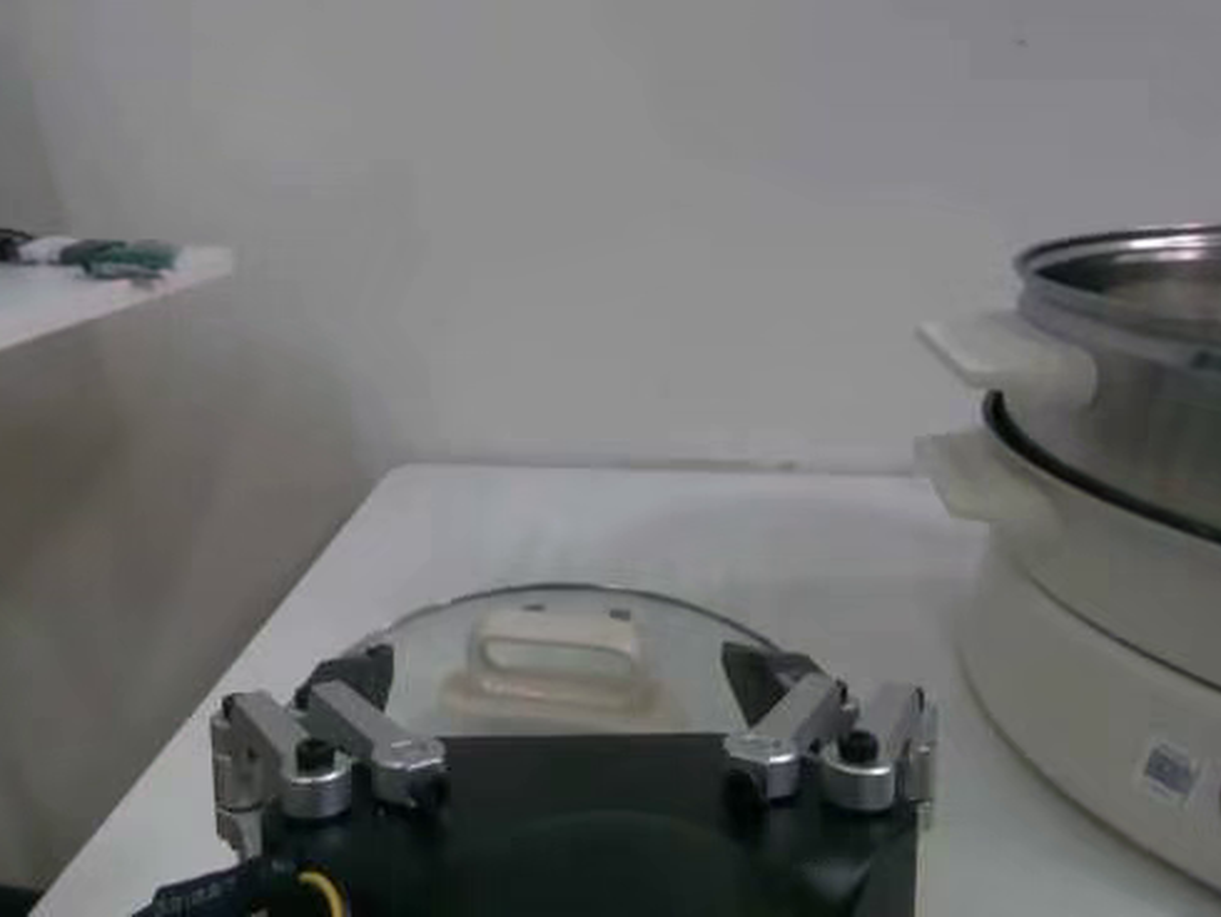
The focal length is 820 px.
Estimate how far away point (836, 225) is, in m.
0.623
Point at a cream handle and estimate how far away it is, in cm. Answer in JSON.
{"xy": [1005, 357], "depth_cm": 32.1}
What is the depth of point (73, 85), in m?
0.695
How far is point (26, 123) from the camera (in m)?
0.715
